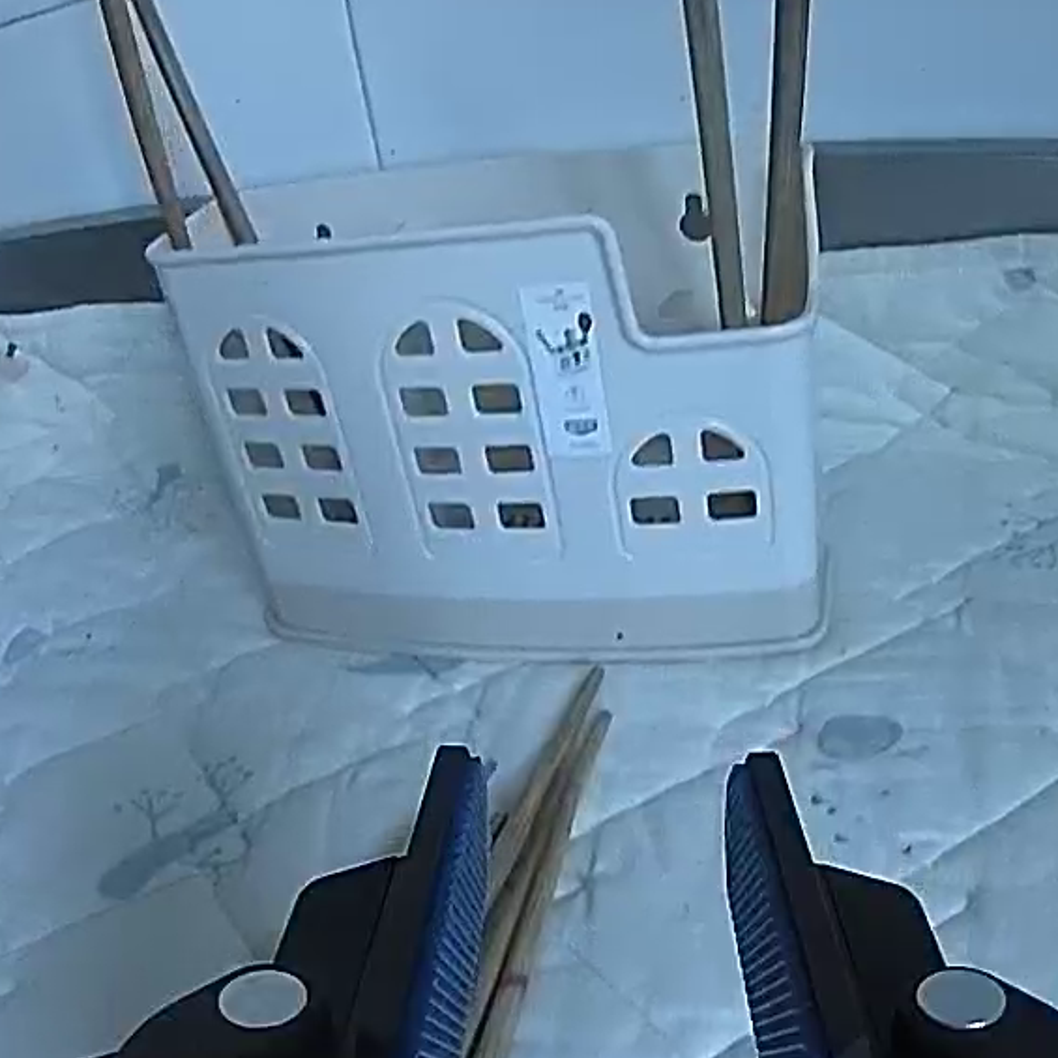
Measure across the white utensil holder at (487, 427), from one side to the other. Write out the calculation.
True size ≈ 15.8 cm
Edge pixels: (474, 161), (506, 655)
Size in pixels = √((506 − 474)² + (655 − 161)²) = 495 px
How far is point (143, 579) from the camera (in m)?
0.435
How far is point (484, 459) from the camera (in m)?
0.330
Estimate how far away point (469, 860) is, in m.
0.105
